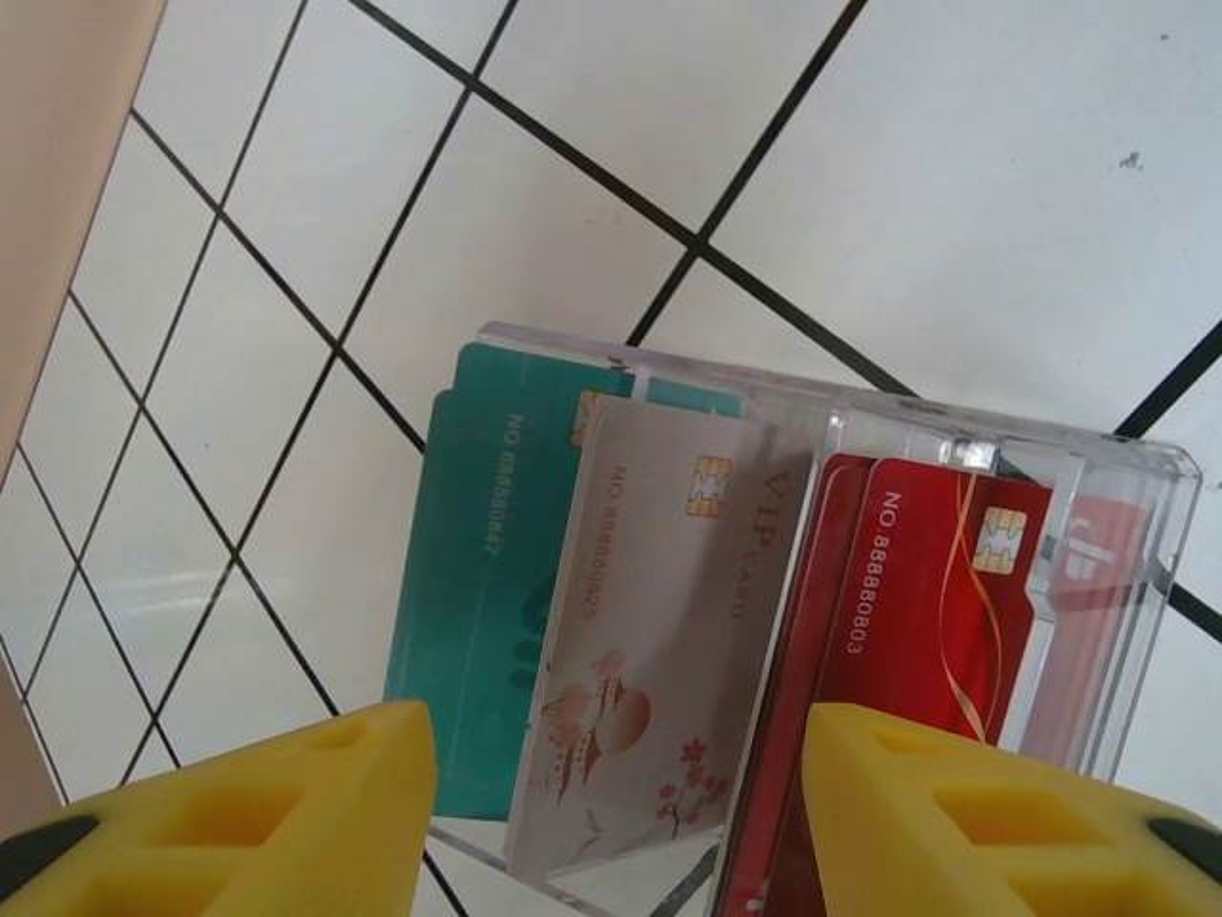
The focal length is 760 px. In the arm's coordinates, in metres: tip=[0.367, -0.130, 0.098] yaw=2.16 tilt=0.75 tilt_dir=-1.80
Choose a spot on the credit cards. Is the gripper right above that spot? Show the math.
Credit cards: pixel (659, 633)
Going straight down, the gripper lands at: (750, 675)
Gap right in the image ~ -0.014 m
Gap up in the image ~ 0.007 m
Image right, in the arm's axes = (cos(yaw), sin(yaw)) = (cos(2.16), sin(2.16)) = (-0.556, 0.831)
Image up, in the arm's axes = (-sin(yaw), cos(yaw)) = (-0.831, -0.556)
Move = gap right * image right + gap up * image up = -0.014 * (-0.556, 0.831) + 0.007 * (-0.831, -0.556) = (0.002, -0.016) m
Goal = tip + move = (0.367, -0.130) + (0.002, -0.016) = (0.369, -0.146) m
Distance to move = sqrt(0.002**2 + (-0.016)**2) = 0.016 m
Lined up (within 0.02 m)? 0.016 < 0.02, so yes
